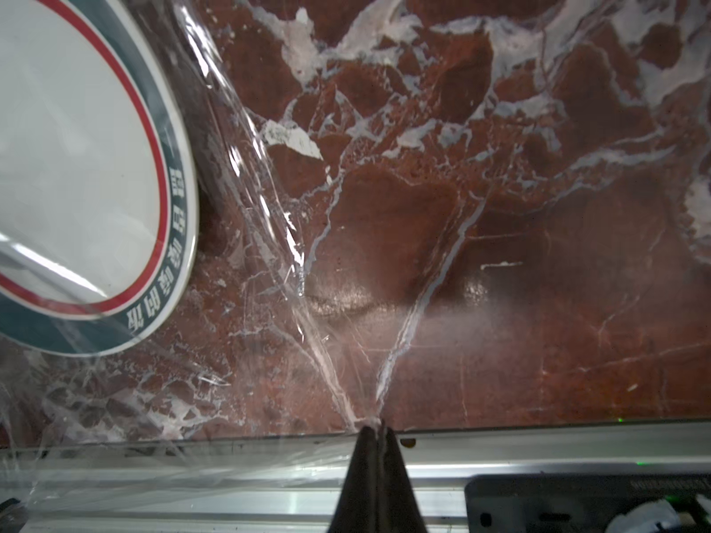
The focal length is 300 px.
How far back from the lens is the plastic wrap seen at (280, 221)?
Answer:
146 mm
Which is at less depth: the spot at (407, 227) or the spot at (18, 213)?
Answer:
the spot at (407, 227)
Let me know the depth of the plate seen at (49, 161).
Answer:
157 mm
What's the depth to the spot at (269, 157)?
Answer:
138 mm
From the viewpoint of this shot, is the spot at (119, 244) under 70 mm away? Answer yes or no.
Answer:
no
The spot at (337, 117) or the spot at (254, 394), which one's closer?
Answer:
the spot at (337, 117)
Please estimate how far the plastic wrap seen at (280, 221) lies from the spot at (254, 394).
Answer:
100 mm
